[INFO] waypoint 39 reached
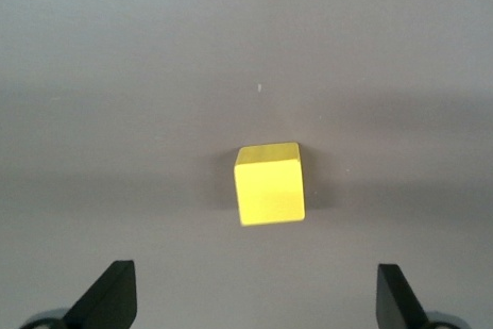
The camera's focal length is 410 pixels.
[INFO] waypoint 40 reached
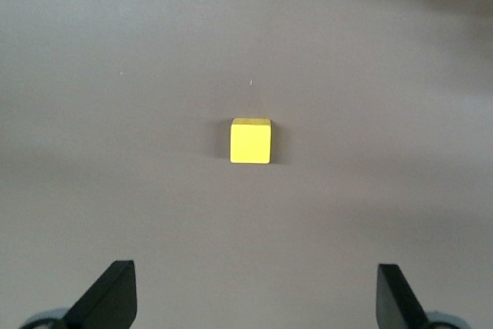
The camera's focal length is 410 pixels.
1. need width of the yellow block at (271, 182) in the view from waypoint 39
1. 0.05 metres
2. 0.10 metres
1
